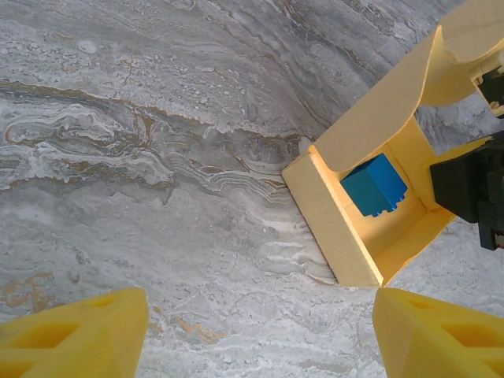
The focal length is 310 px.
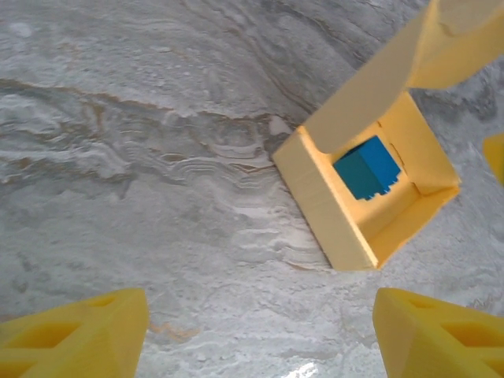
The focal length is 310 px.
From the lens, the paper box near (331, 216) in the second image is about 21.2cm away.
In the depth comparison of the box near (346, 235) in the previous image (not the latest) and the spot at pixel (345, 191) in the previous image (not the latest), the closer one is the box near (346, 235) in the previous image (not the latest).
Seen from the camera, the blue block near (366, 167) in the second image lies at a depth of 24.5cm.
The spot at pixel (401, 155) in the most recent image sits 31.3cm from the camera.
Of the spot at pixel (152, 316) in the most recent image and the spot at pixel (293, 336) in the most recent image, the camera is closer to the spot at pixel (152, 316) in the most recent image.
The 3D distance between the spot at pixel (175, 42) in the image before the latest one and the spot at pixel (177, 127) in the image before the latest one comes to 7.4cm.
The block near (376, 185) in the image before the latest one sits 24.3cm from the camera.
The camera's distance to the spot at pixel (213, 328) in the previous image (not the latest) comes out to 18.7cm.
